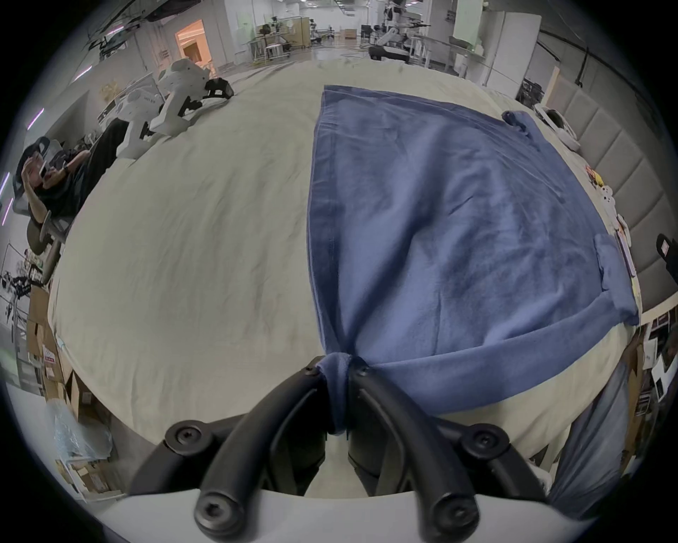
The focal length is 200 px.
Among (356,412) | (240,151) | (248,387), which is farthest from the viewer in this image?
(240,151)

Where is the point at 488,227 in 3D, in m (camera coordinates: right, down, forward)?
(0.138, -0.041, 0.149)

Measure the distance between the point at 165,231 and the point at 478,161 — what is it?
366 millimetres

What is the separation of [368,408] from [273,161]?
0.219 metres

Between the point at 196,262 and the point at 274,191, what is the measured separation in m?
0.091

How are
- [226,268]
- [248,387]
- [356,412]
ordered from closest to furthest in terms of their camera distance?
[356,412] → [248,387] → [226,268]

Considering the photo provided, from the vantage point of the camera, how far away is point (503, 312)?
119mm

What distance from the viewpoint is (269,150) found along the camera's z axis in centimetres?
19.1

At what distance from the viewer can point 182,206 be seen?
166 mm

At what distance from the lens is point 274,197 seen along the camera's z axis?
6.31 inches

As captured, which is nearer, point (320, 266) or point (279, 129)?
point (320, 266)

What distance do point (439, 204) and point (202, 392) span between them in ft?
0.780

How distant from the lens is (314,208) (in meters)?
0.152

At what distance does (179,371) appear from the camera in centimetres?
10.4

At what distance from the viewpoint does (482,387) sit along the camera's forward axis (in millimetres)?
95

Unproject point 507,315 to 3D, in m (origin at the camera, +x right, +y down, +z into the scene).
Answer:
(0.130, 0.033, 0.116)

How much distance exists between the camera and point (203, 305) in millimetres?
124

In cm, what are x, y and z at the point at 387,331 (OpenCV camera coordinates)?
(3.1, 3.7, 12.2)

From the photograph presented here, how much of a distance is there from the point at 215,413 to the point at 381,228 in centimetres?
17.7

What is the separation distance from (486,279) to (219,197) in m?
0.249

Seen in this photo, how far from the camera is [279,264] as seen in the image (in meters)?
0.135

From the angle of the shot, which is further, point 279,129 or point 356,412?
point 279,129
